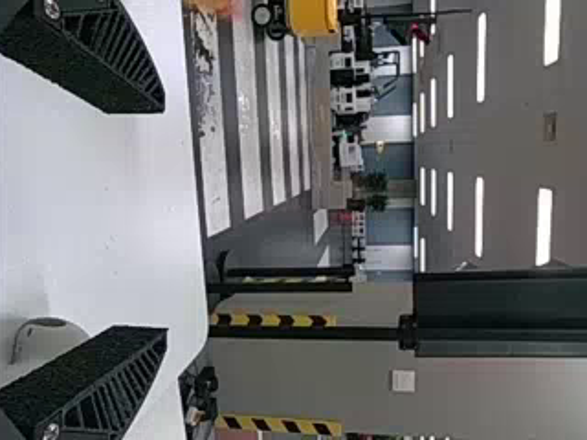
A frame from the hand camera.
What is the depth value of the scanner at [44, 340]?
0.30m.

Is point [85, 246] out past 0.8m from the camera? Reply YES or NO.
NO.

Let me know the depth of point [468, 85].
6.56m.

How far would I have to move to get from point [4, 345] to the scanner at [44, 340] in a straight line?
0.04m.

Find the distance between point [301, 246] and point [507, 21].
3.87m.

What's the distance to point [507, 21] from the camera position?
4.68m.

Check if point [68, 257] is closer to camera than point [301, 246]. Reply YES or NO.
YES.

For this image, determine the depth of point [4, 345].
0.31m.

